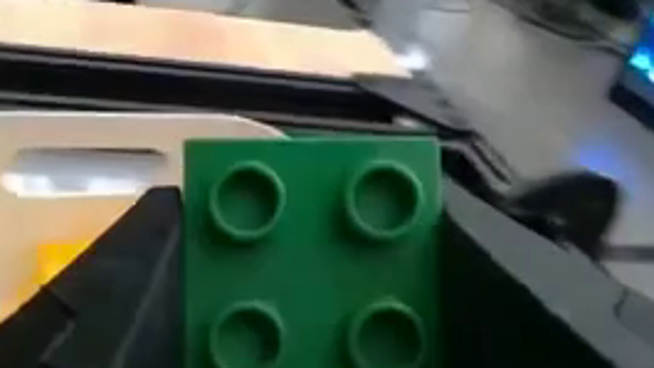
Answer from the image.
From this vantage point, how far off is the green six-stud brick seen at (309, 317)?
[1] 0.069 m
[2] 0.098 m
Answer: 2
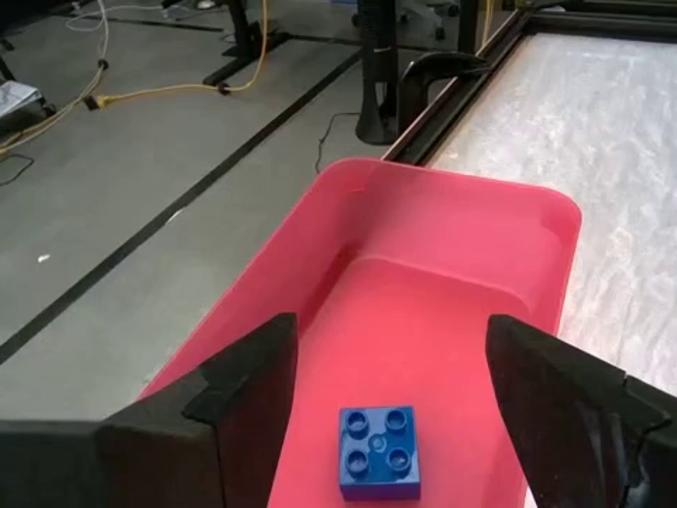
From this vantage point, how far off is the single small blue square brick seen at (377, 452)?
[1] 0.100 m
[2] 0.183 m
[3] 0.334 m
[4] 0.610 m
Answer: 2
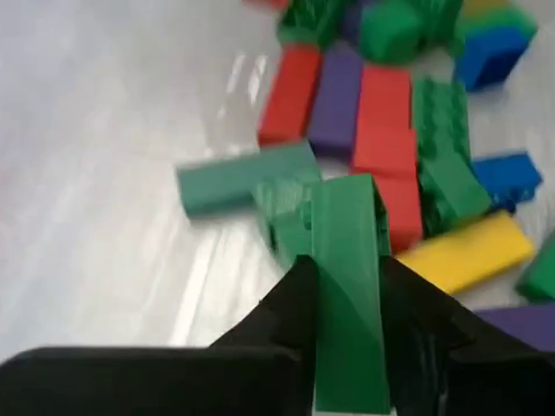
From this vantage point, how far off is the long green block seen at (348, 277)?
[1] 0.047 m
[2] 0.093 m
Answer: 2
